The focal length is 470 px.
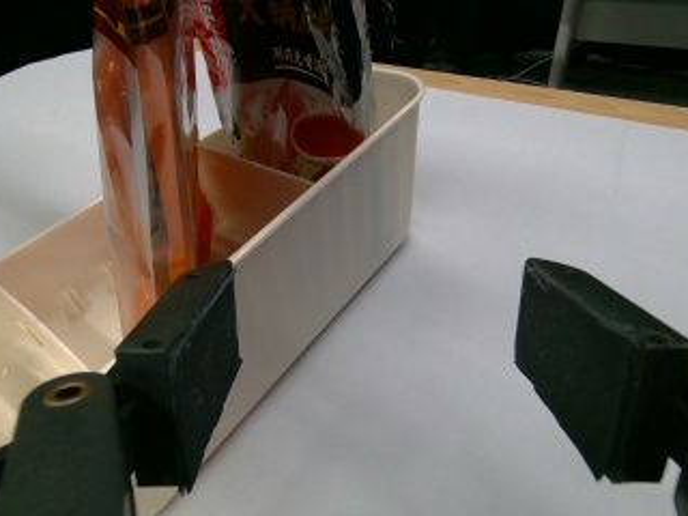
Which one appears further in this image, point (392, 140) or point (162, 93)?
point (392, 140)

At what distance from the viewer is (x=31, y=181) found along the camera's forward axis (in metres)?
0.384

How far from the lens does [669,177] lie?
0.989ft

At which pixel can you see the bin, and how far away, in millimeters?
[334, 248], 202 millimeters

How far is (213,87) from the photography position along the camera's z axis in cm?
27.8

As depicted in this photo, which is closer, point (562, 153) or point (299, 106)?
point (299, 106)

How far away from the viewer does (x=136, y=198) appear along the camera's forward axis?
0.125 metres

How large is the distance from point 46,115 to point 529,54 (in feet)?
6.499

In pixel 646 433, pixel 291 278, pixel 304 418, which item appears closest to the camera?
pixel 646 433

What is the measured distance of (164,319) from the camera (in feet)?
0.253

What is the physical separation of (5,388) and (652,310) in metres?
0.320

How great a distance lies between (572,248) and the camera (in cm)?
26.4

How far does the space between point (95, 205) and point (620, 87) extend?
196.2 centimetres

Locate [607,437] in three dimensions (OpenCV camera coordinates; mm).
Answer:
(41, 28, 72)

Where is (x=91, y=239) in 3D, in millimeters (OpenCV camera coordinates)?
(-138, -10, 253)

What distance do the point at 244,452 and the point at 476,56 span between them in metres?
2.054

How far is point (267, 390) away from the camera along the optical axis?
20.6cm

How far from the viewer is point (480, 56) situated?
2000mm
